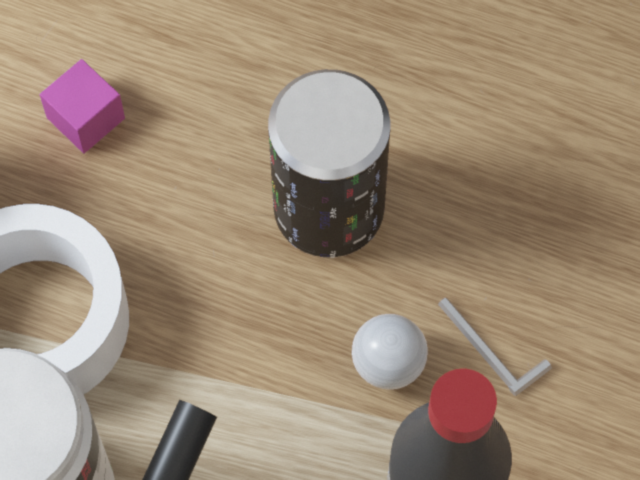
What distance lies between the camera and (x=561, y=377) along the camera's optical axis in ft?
3.707

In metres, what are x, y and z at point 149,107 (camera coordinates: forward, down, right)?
(1.195, -0.081, -0.104)

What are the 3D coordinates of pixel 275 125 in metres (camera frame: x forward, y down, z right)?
(1.056, -0.062, -0.024)

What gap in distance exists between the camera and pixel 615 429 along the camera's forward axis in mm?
1118

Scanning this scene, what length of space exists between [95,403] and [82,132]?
0.162m

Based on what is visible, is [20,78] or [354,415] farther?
[20,78]

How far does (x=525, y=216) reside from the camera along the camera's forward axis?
45.98 inches

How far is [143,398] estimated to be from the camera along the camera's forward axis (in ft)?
3.690

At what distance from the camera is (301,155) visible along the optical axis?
104.9 cm

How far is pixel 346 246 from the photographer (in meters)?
1.141

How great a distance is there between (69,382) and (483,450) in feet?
0.688

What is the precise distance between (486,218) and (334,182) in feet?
0.487

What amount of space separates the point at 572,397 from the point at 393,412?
10.3 centimetres

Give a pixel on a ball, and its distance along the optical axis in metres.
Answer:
[389,351], 1.092 metres

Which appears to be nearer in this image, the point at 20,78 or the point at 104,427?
the point at 104,427

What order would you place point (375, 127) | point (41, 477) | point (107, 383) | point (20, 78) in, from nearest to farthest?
1. point (41, 477)
2. point (375, 127)
3. point (107, 383)
4. point (20, 78)

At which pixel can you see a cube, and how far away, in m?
[82, 106], 1.158 m

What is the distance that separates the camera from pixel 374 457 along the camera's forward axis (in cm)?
111.1

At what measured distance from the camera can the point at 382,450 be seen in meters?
1.113
